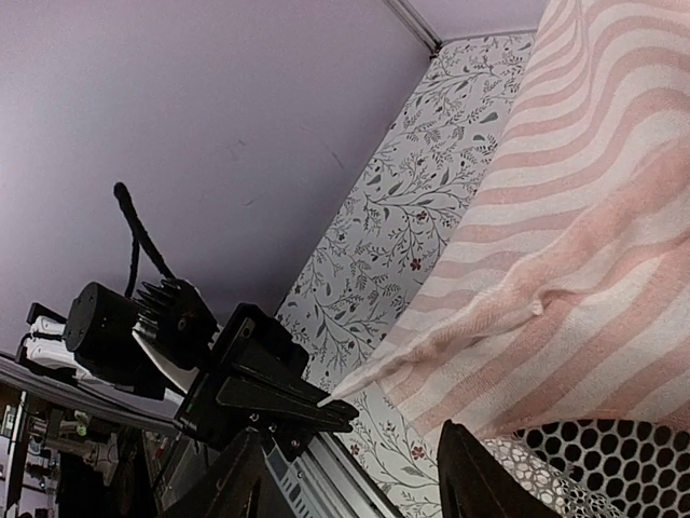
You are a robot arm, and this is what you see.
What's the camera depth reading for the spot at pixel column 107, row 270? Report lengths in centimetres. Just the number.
54.8

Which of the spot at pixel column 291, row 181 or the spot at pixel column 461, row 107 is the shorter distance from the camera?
spot at pixel column 461, row 107

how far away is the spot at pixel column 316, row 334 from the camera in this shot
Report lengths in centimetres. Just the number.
56.4

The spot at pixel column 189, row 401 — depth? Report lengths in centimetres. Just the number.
20.6

